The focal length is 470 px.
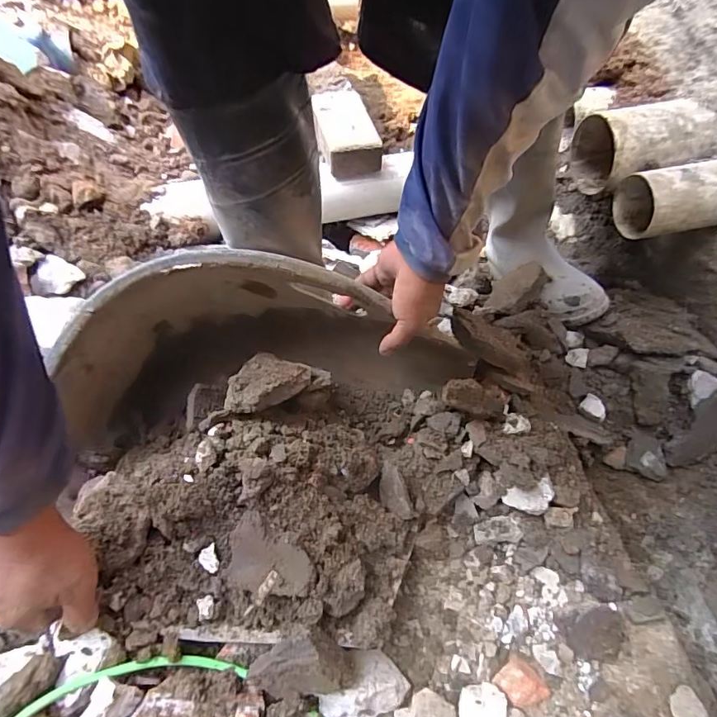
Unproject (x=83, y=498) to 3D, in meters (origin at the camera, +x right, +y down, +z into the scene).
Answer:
(-0.253, 0.131, 0.441)

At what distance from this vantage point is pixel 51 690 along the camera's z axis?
38.5 centimetres

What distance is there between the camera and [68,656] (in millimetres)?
403

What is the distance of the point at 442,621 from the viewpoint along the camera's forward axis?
0.456 m

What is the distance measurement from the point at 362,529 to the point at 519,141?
360 mm

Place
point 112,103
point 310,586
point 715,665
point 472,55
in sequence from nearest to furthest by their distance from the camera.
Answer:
point 472,55 → point 310,586 → point 715,665 → point 112,103

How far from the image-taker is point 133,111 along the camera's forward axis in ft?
3.933

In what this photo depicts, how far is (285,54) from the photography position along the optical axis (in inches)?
17.70

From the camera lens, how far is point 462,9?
1.042 feet

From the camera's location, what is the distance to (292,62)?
0.456 meters

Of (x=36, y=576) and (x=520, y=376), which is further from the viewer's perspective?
(x=520, y=376)

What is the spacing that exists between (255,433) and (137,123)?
106.6cm

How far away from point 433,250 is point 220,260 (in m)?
0.192

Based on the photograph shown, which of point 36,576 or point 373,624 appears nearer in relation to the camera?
point 36,576

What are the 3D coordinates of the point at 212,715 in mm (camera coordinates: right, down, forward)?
(-121, 298, 382)

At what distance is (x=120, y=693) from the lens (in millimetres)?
374

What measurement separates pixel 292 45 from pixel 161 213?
541mm

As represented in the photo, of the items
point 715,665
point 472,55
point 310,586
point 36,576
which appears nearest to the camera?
point 472,55

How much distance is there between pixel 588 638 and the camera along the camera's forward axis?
43.2 centimetres

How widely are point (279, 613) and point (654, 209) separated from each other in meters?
0.668

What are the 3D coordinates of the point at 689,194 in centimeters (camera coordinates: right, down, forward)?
(44.0, -21.5, 62.1)

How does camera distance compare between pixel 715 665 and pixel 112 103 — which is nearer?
pixel 715 665

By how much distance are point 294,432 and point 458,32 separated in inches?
13.92
